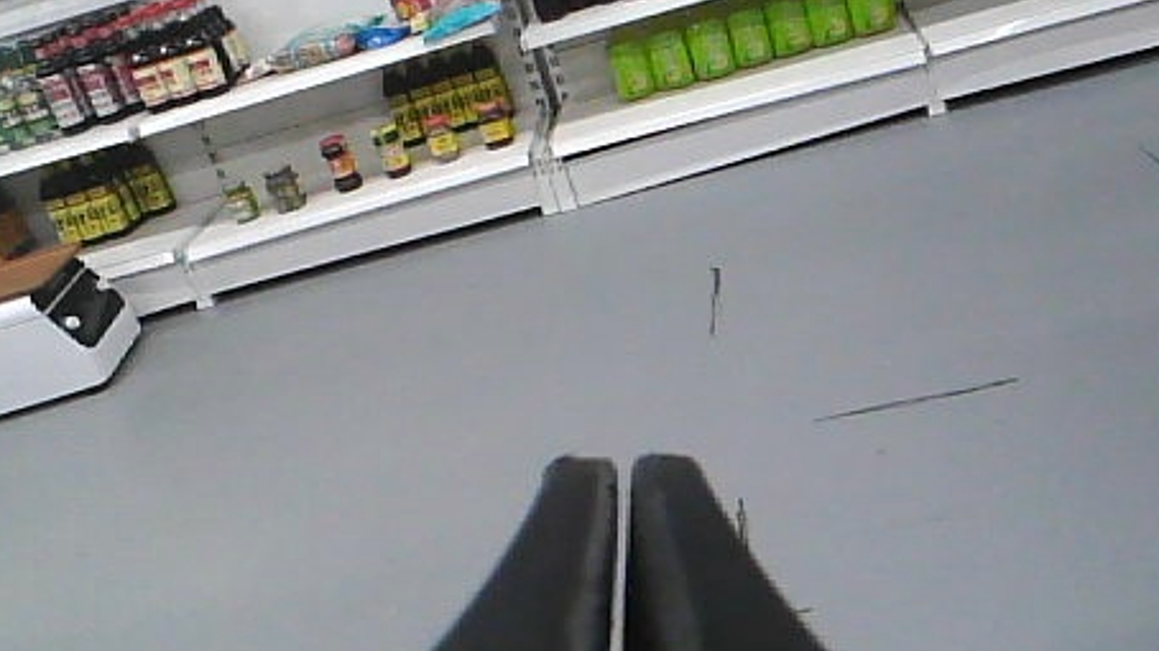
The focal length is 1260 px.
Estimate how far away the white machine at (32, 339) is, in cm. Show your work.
Actual span ≈ 32.9 cm
Edges: (0, 271), (60, 395)
Span in pixels = √((60 - 0)² + (395 - 271)²) = 138 px
Depth = focal length · actual span / span in pixels = 1260 · 32.9 / 138 = 300.4 cm
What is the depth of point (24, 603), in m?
2.070
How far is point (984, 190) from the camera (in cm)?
244.8
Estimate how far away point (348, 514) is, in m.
2.027
